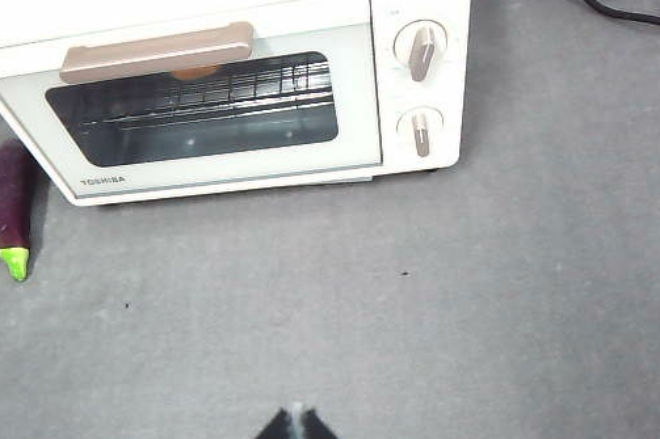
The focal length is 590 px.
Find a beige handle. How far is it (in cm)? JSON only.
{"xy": [158, 53], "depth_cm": 39.4}
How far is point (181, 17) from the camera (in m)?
0.39
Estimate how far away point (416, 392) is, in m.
0.45
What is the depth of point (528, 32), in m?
0.62
